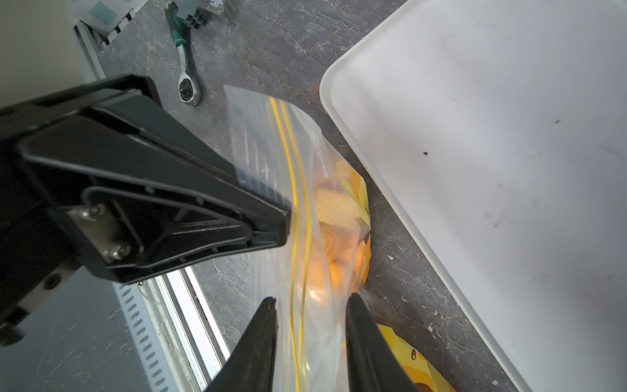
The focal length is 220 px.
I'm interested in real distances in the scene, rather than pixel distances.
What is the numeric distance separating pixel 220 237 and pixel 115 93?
67mm

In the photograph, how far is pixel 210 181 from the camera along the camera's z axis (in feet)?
0.253

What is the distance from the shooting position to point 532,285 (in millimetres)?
201

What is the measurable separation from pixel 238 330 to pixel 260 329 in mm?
242

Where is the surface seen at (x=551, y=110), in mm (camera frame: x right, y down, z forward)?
(231, -69, 207)

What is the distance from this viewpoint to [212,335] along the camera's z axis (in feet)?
0.909

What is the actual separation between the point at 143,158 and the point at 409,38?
0.282m

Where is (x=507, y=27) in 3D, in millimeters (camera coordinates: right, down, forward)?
(202, -153, 222)

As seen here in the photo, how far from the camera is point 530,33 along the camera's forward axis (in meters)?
0.216

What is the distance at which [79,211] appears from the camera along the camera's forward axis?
76 millimetres

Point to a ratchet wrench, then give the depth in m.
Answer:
(186, 77), 0.300 m

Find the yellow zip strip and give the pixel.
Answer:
(295, 209)

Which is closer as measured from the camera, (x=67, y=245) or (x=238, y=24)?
(x=67, y=245)

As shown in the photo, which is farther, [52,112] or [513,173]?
[513,173]

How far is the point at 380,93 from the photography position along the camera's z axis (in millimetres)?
248

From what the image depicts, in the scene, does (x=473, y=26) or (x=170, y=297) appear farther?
(x=170, y=297)

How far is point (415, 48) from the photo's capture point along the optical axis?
0.795 ft

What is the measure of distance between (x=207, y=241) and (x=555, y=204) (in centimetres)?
29.1

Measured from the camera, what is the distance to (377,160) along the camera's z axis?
0.798ft
